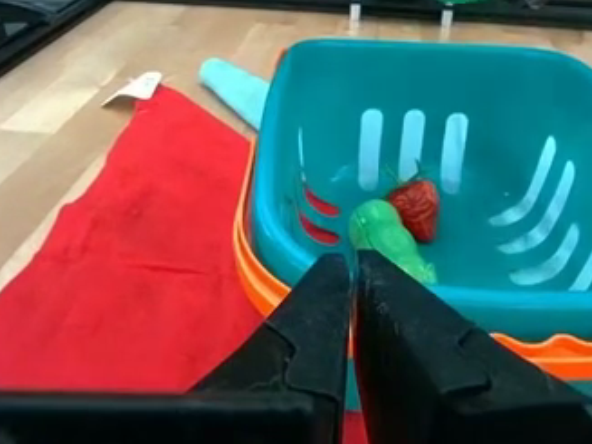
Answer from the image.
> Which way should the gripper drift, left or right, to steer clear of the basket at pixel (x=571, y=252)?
left
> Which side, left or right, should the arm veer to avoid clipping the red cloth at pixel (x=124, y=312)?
right
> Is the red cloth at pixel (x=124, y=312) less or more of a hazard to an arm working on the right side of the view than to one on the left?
less
